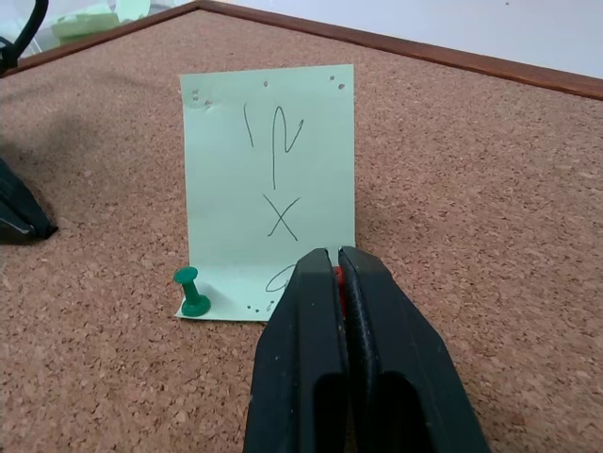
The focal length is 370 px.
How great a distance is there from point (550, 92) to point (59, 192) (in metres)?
0.231

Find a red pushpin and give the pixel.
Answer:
[338, 274]

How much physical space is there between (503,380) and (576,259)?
50mm

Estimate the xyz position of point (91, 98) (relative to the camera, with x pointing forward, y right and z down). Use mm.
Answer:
(212, -119, -75)

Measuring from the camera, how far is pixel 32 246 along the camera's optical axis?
0.427 feet

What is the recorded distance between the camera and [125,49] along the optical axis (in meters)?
0.267

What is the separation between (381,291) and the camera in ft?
0.241

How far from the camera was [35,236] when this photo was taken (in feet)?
0.438

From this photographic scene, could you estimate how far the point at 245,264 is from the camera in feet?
0.375

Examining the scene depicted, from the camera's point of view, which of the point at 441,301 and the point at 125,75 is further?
the point at 125,75

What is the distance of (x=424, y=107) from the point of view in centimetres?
17.8

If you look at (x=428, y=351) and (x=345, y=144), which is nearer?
(x=428, y=351)

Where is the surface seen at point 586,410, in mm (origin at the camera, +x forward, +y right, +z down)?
(82, 65, 41)

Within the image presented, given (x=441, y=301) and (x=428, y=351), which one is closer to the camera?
(x=428, y=351)

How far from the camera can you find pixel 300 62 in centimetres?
22.5

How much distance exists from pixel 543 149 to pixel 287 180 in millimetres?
111

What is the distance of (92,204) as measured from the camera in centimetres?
14.4

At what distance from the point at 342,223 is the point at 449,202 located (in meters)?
0.047
